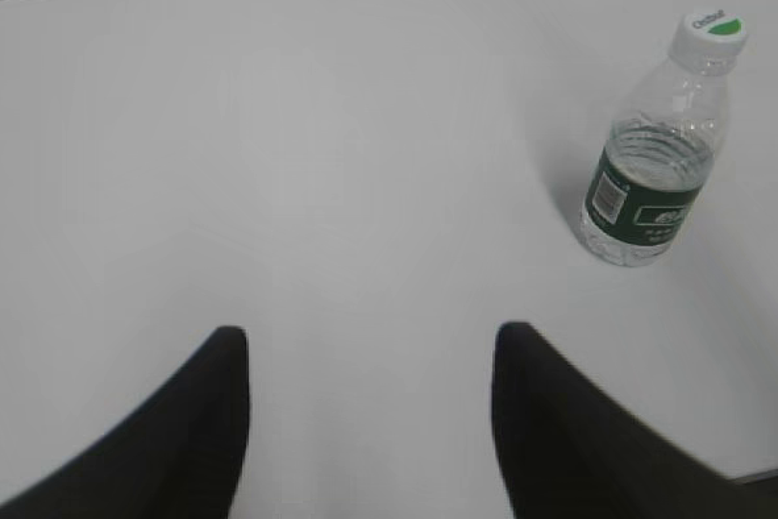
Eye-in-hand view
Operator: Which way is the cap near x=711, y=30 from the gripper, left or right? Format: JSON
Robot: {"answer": "right"}
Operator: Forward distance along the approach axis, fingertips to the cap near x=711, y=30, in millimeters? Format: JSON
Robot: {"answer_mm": 245}
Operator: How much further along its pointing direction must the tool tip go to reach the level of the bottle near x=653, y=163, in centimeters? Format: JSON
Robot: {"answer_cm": 24.7}
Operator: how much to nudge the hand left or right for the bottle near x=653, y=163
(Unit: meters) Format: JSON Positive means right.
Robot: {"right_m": 0.162}
